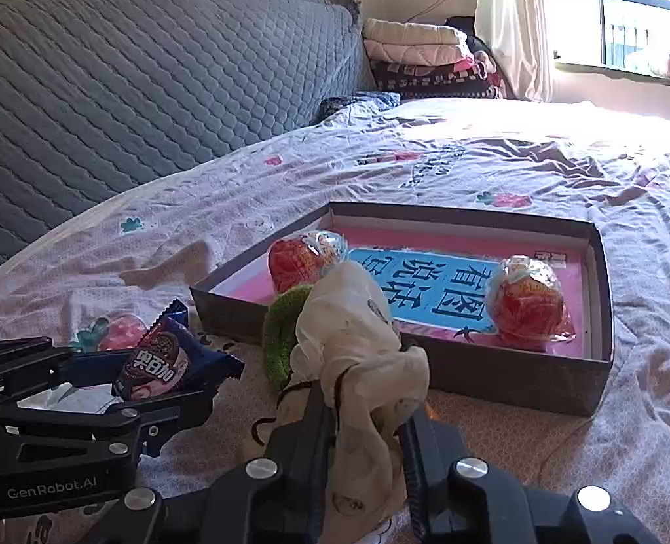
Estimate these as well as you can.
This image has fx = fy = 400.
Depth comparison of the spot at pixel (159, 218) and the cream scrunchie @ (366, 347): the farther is the spot at pixel (159, 218).
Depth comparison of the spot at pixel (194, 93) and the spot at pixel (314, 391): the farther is the spot at pixel (194, 93).
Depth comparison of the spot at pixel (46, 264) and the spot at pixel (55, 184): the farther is the spot at pixel (55, 184).
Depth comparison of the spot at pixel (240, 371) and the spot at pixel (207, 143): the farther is the spot at pixel (207, 143).
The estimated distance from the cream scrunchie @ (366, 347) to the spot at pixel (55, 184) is 788 millimeters.
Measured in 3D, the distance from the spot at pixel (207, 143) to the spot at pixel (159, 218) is 487 millimeters.
